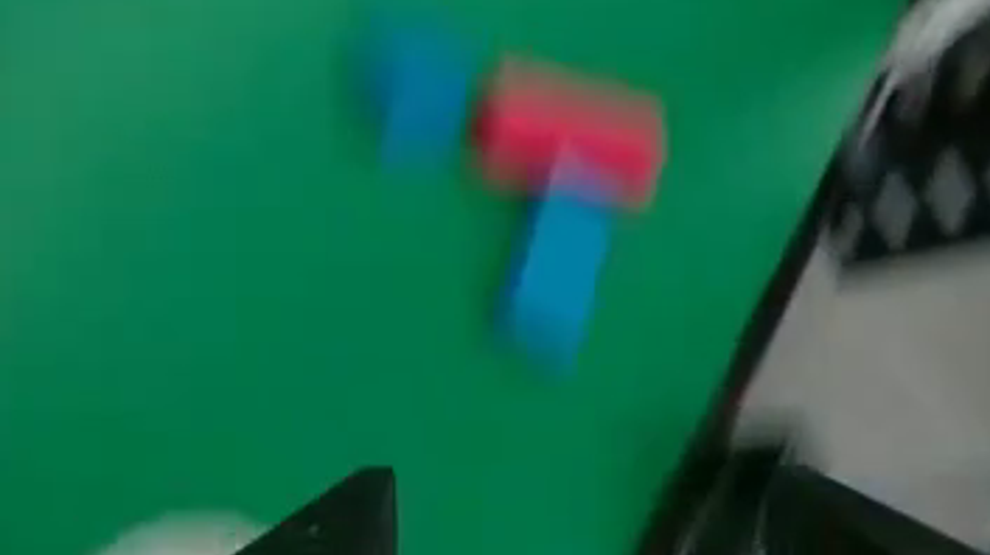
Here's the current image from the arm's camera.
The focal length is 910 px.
In the wrist cam, what up/down offset separates the end effector's pointing axis from the red block @ (553, 113), in centimetres? No need to be exact. Don't use digits. -> Up three centimetres.
how much further forward from fingertips to the red block @ (553, 113)
In centimetres, please. No need to be exact. Don't use digits. -> Twenty-three centimetres.
